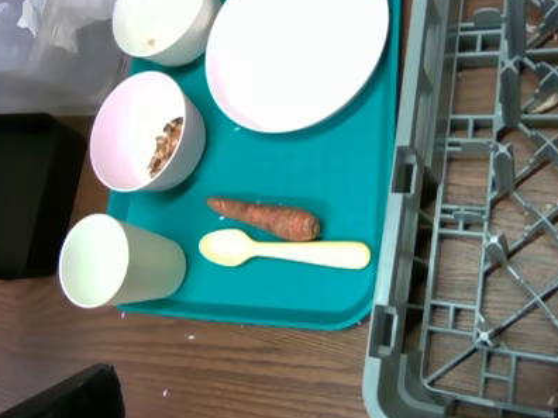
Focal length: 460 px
To hold on to the white cup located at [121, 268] for as long as possible while panning, which way should the camera go, right or left?
=> left
Suppose a sheet of paper hides the photo's right half. Would most of the white cup be hidden?
=> no
